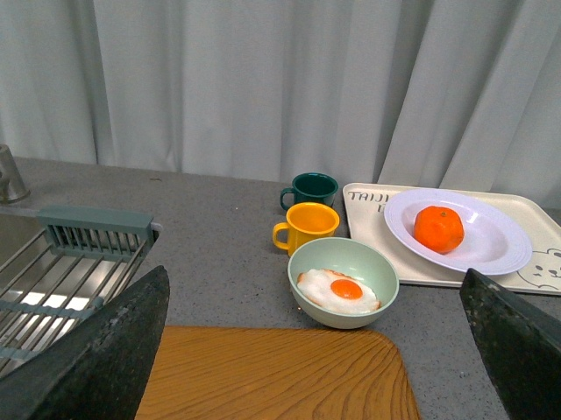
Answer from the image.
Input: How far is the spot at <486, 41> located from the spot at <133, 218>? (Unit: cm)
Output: It's about 63.8 cm.
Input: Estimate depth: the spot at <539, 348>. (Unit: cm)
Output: It's roughly 7.2 cm from the lens.
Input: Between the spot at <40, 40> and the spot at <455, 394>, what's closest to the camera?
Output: The spot at <455, 394> is closest.
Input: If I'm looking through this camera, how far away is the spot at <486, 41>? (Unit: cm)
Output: Estimated at 54.9 cm.
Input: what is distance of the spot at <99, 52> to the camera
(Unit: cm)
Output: 62.0 cm.
